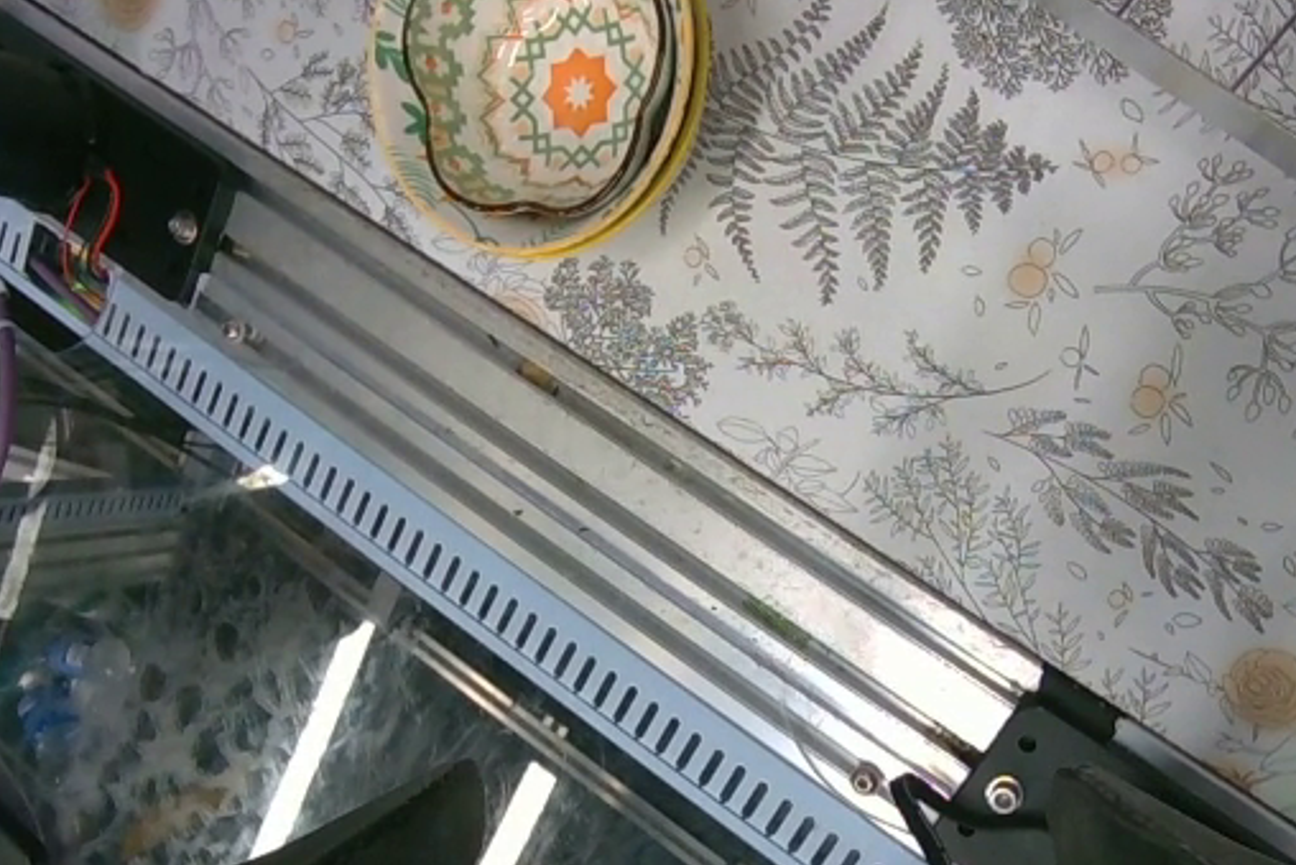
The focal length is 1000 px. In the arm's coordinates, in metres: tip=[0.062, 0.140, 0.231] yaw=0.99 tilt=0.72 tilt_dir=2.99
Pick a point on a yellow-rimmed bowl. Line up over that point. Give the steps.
Yellow-rimmed bowl: pixel (399, 116)
Going straight down, the gripper lands at: (982, 497)
Error right in the image ≈ -0.200 m
Error up in the image ≈ 0.133 m
Image right, in the arm's axes = (cos(yaw), sin(yaw)) = (cos(0.99), sin(0.99)) = (0.549, 0.836)
Image up, in the arm's axes = (-sin(yaw), cos(yaw)) = (-0.836, 0.549)
Move = error right · image right + error up · image up = -0.200 · (0.549, 0.836) + 0.133 · (-0.836, 0.549) = (-0.221, -0.094) m
Target = tip + move = (0.062, 0.140) + (-0.221, -0.094) = (-0.159, 0.046) m
Distance to move = √((-0.221)² + (-0.094)²) = 0.240 m
Lined up before the move (within 0.02 m)? 0.240 ≥ 0.02, so no
